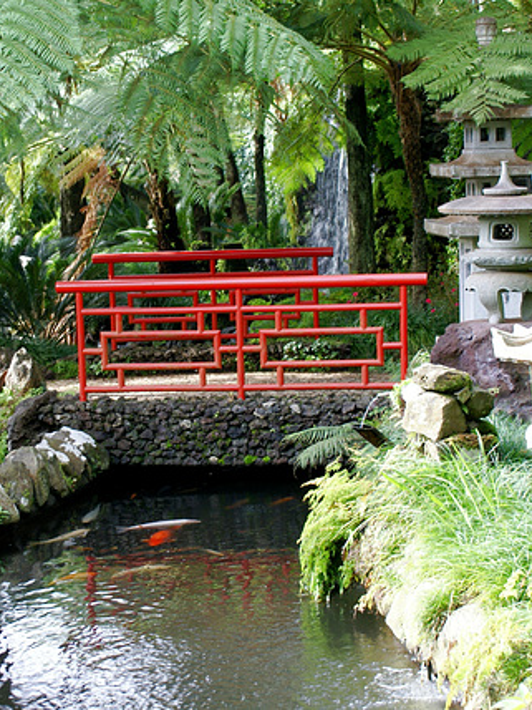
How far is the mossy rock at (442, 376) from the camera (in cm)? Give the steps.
Edge pixels: (412, 373), (472, 384)
Real span ≈ 32.9 cm
Apparent span = √((472 - 412)² + (384 - 373)²) = 61 px
Focal length ≈ 1040 px
Depth = focal length × real span / apparent span = 1040 × 32.9 / 61 = 560.9 cm
